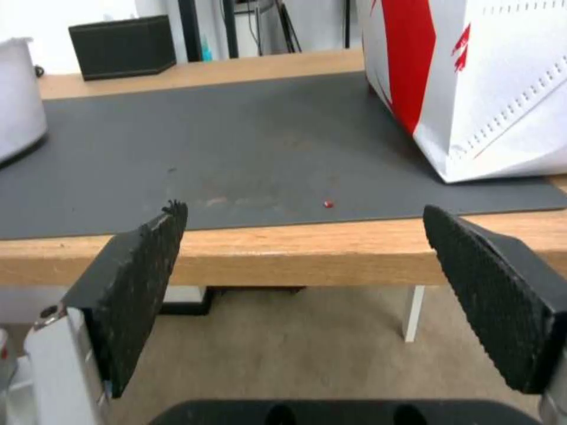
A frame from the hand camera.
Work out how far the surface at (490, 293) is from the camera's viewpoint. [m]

approximately 0.087 m

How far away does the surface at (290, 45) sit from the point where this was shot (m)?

approximately 2.626 m

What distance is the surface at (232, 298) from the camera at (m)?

approximately 1.263 m

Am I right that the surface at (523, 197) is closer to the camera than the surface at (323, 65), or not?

yes

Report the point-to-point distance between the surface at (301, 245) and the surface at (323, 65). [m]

approximately 0.483 m

